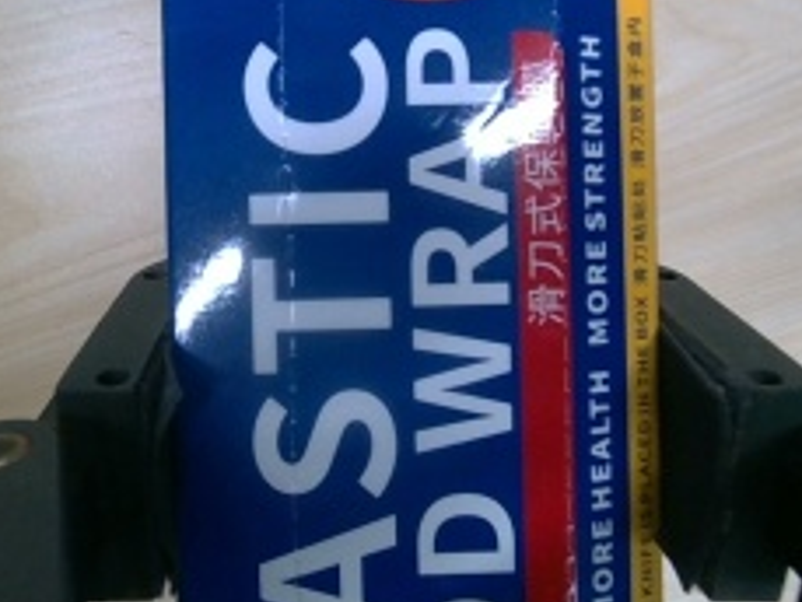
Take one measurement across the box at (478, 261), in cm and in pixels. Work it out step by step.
Actual span ≈ 5.2 cm
Opposite edges: (170, 265), (653, 259)
Span in pixels = √((653 - 170)² + (265 - 259)²) = 483 px
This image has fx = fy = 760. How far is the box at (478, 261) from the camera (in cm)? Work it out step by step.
Depth = focal length · actual span / span in pixels = 760 · 5.2 / 483 = 8.2 cm
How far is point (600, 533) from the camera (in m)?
0.080
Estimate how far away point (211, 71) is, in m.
0.080
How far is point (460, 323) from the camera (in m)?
0.080
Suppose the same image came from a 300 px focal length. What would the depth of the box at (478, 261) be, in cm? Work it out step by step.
Depth = focal length · actual span / span in pixels = 300 · 5.2 / 483 = 3.2 cm
